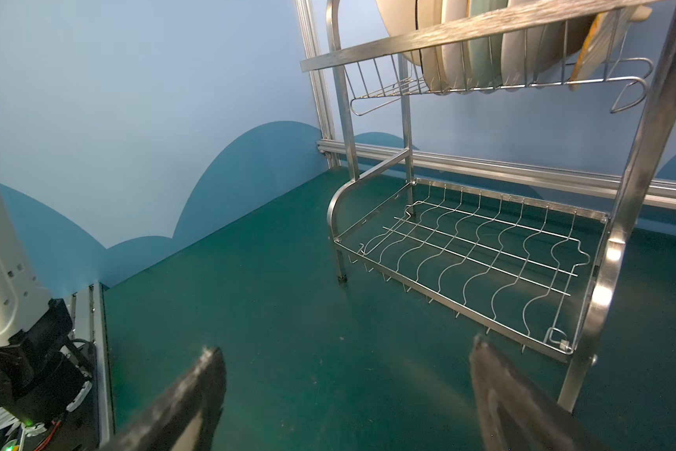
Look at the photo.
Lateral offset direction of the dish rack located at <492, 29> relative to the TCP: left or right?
right
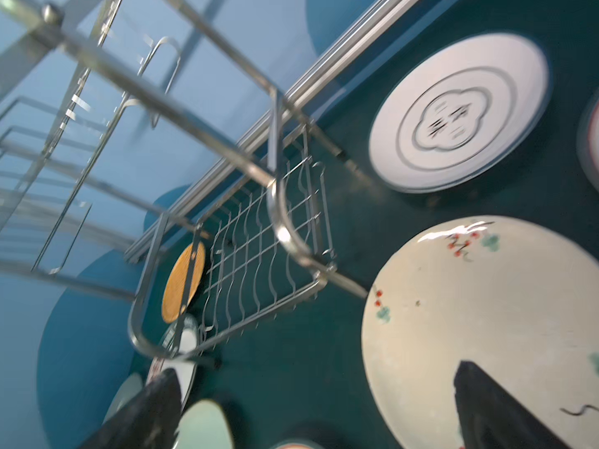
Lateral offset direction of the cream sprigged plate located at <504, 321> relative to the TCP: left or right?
right
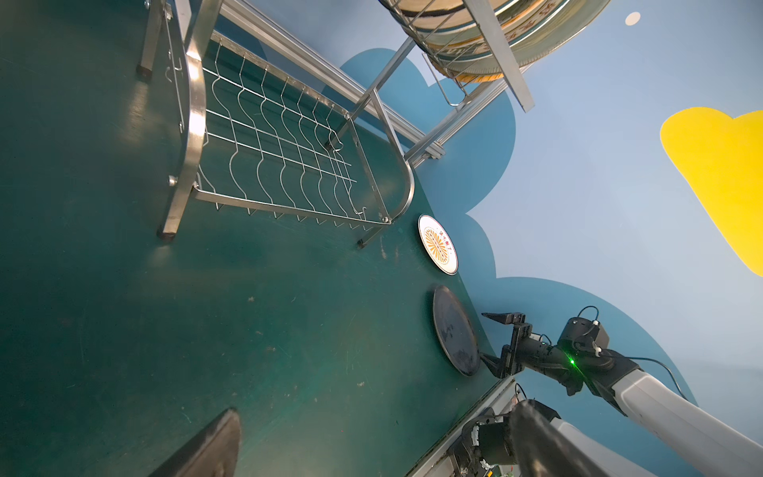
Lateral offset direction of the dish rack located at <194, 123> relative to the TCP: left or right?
left
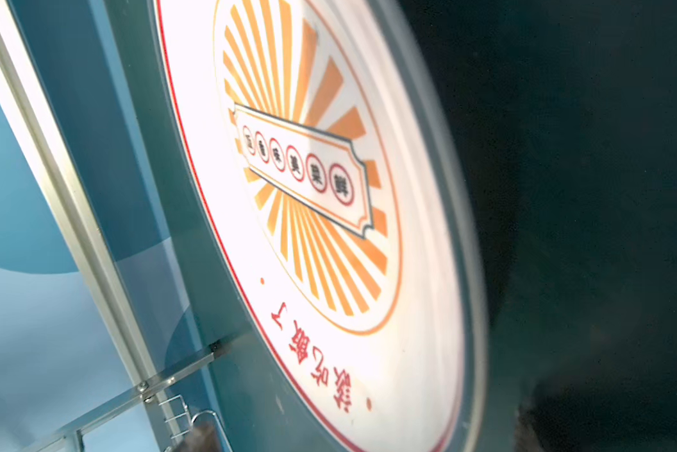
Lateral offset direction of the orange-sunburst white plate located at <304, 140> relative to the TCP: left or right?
left
